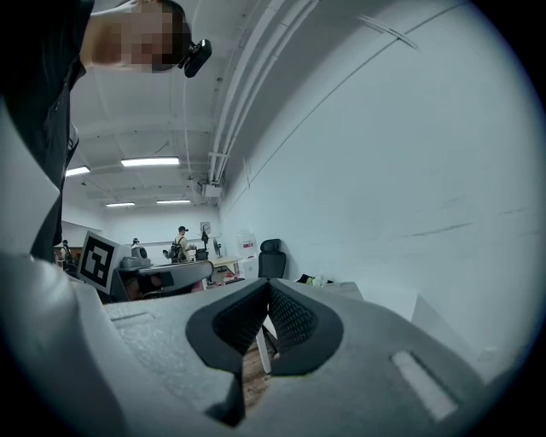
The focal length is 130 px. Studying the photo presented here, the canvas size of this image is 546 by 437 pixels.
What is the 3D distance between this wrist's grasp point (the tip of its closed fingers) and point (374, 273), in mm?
831

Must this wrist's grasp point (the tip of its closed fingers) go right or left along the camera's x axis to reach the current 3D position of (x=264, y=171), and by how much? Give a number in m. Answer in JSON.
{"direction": "left", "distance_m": 0.076}

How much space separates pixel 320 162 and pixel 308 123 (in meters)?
0.41

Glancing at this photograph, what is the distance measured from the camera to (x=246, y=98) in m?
1.17

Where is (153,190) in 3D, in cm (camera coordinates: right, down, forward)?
(-441.2, -98.1, 385.7)

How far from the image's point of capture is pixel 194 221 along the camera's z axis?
17.402 ft

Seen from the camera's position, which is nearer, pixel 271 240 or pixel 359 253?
pixel 359 253

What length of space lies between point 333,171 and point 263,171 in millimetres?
1124

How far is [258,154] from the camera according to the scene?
6.132ft

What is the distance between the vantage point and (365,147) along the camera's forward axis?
60.4 centimetres

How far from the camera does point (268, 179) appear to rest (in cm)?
163.9

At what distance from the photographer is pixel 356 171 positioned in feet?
2.24

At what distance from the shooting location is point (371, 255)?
62.2cm

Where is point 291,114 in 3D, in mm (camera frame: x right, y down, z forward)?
(213, -1063, 1137)

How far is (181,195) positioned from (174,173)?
1348 millimetres

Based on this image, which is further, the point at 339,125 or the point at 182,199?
the point at 182,199

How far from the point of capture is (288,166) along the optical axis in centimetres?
126.1

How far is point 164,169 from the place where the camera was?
10.036 feet

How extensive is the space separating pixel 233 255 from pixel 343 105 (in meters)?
4.21

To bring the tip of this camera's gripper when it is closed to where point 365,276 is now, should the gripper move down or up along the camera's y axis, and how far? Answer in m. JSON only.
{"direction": "down", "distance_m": 0.314}

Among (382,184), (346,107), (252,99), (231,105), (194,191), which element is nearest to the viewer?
(382,184)

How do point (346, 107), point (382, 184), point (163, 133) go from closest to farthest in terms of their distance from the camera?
point (382, 184)
point (346, 107)
point (163, 133)

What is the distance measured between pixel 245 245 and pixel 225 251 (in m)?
3.64

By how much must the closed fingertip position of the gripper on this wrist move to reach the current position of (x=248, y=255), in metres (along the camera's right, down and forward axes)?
(-0.363, 0.595, 1.982)

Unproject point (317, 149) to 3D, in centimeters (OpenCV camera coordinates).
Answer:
(36.9, -52.7, 92.0)

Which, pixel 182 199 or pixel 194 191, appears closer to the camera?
pixel 194 191

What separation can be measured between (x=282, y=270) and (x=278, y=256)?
0.542ft
